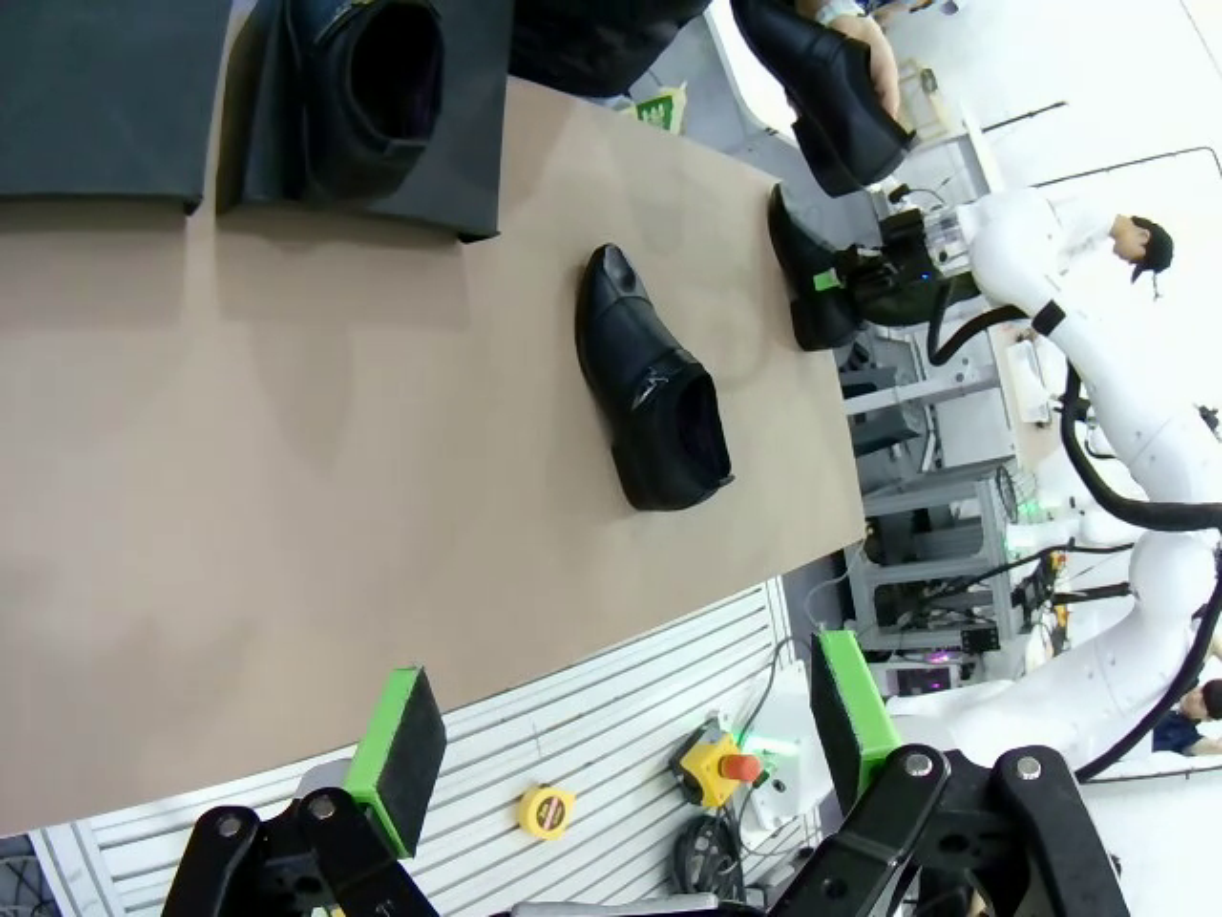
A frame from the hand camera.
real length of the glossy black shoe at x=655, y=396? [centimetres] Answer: 26.8 centimeters
